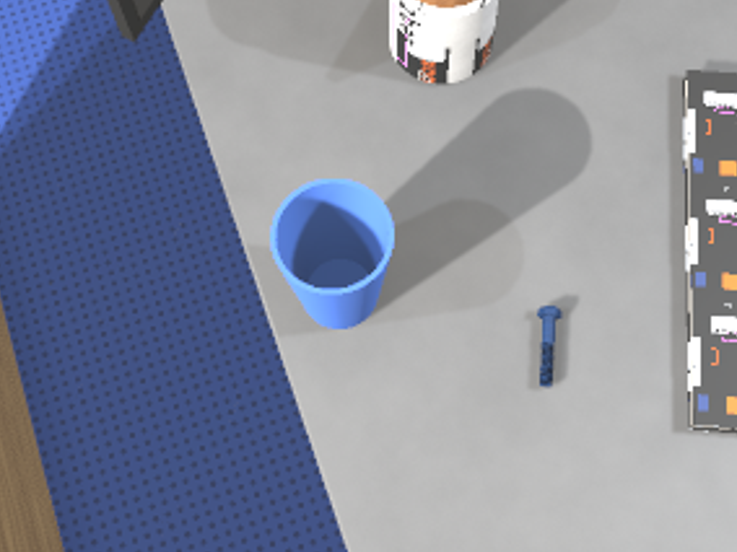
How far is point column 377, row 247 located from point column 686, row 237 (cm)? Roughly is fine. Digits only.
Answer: 20
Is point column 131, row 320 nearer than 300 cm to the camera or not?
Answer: yes
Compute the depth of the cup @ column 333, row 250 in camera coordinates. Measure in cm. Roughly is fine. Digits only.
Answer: 75
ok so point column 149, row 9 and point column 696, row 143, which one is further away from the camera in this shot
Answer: point column 696, row 143
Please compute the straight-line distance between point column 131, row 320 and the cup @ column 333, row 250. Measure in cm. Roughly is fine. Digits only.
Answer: 74
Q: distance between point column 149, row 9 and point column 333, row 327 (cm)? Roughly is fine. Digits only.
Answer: 22
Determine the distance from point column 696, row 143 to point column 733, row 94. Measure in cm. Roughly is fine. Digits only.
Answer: 4
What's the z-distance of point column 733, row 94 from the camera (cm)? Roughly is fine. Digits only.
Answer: 78
